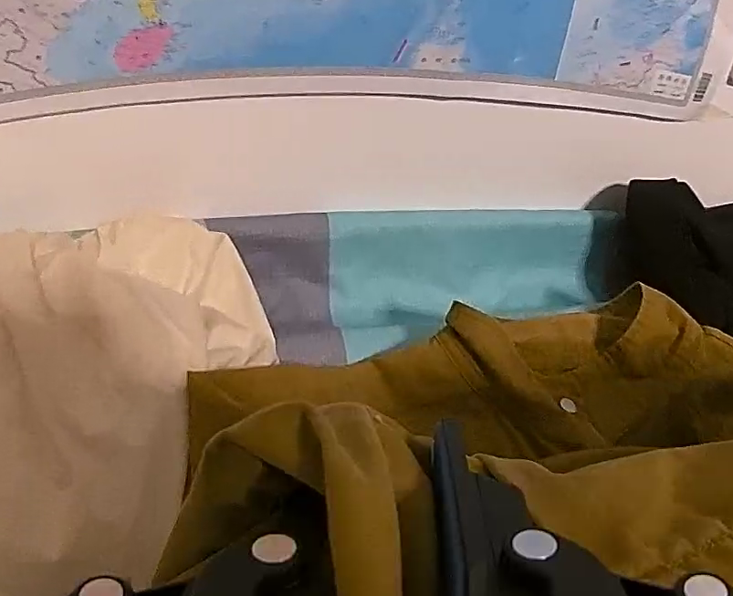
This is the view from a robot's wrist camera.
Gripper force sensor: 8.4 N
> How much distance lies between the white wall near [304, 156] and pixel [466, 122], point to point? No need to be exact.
12 cm
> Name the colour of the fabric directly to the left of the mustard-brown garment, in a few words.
Cream or off-white fabric
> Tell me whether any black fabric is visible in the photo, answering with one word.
Yes
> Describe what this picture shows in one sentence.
A mustard-brown garment with a collar lies in front of a dark gripper, with cream and black fabric on either side, a teal and grey cloth behind it, and a map on the pale wall above.
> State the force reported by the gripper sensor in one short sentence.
The gripper force sensor reads 8.4 N.
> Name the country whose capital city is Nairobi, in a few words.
Kenya
